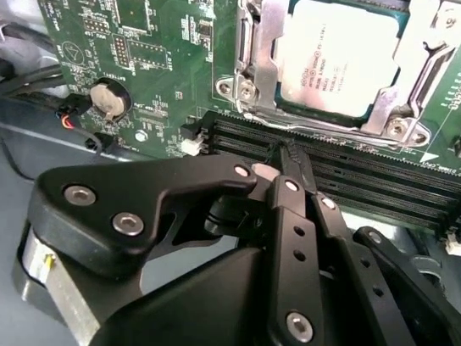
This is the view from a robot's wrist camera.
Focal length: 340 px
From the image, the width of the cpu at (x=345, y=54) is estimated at 1.8 in.
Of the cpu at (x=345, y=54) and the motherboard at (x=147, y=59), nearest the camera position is the cpu.
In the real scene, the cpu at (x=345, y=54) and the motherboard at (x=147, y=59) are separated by 3.8 in, point to point.
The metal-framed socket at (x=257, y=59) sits 5.6 in from the camera.
